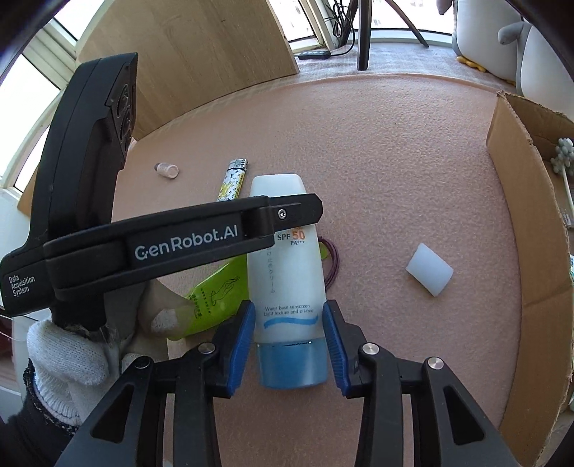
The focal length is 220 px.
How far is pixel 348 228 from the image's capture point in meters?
0.158

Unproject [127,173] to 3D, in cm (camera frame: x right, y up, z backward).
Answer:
(-40.3, 16.1, -44.2)

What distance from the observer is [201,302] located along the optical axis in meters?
0.161

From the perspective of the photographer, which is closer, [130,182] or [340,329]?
[340,329]

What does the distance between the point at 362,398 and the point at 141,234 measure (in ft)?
0.471

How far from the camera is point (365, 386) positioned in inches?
2.27

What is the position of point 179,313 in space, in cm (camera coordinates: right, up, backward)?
(-6.1, -4.4, -10.8)

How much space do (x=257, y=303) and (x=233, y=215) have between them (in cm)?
6.1

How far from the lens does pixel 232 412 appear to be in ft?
0.416

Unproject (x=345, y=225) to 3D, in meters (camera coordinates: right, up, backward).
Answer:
(0.043, 0.006, -0.159)

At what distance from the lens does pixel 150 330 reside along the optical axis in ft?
0.303

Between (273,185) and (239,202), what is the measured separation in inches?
3.30

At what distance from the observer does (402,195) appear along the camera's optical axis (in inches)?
5.94

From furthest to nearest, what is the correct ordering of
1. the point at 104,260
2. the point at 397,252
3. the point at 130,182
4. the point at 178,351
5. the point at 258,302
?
the point at 130,182
the point at 178,351
the point at 397,252
the point at 258,302
the point at 104,260

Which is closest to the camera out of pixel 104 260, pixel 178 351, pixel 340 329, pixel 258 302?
pixel 104 260

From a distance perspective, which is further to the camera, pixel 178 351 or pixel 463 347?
pixel 178 351

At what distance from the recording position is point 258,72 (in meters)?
0.319

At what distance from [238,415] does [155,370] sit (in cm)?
11.1

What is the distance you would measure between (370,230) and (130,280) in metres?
0.145

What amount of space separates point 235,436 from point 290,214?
6.83 inches

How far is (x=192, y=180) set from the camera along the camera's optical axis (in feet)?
0.884

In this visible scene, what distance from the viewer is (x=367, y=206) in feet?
0.521

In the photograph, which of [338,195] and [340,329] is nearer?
[340,329]
